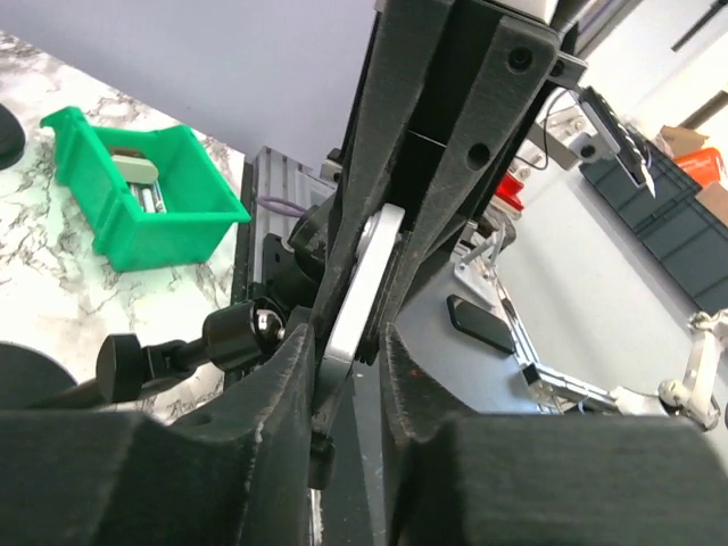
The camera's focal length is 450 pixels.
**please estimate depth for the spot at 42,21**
543 millimetres

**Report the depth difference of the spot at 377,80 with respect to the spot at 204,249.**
-305 millimetres

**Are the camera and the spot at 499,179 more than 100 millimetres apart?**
yep

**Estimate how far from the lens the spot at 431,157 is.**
176 millimetres

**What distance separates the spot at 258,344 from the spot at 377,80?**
110 millimetres

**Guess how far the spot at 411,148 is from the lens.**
176 millimetres

